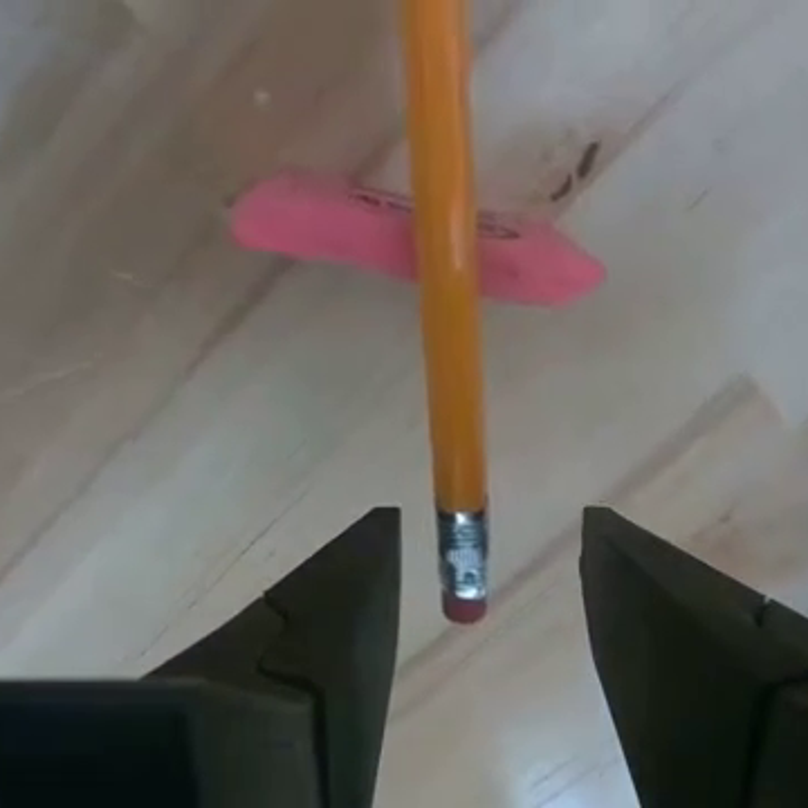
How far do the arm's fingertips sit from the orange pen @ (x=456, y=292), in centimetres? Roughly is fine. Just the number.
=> 4
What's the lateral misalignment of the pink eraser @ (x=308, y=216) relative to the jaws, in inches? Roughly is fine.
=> left 1
